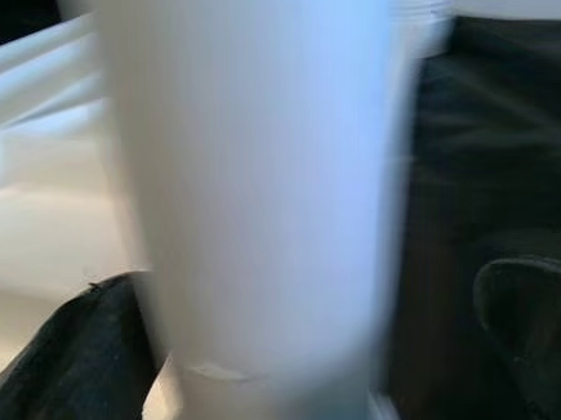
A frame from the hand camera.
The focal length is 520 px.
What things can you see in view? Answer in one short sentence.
I can see a blurry pale cylindrical object, dark gripper fingertips at the lower left and right, a white surface with folds or ridges, and a black area behind on the right.
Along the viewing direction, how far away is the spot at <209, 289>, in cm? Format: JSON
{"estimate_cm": 6.1}
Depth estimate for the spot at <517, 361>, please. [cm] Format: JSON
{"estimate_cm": 8.1}
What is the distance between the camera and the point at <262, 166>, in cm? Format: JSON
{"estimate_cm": 5.4}
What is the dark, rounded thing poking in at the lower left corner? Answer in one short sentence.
It looks like one of my gripper's fingertips.
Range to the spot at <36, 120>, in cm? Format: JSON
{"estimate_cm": 28.6}
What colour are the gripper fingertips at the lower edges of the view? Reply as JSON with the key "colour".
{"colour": "black"}
